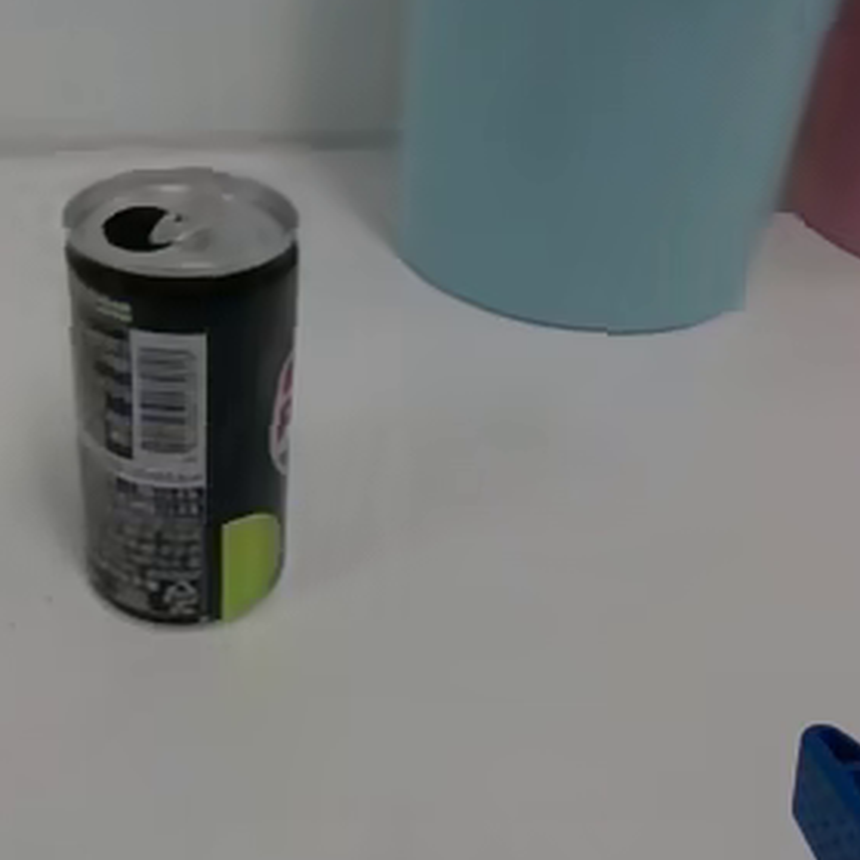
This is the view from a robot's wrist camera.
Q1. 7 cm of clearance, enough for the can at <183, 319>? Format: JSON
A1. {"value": true}

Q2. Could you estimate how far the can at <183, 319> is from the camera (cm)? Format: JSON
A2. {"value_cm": 25.4}

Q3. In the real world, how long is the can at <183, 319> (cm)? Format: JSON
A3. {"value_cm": 11.1}

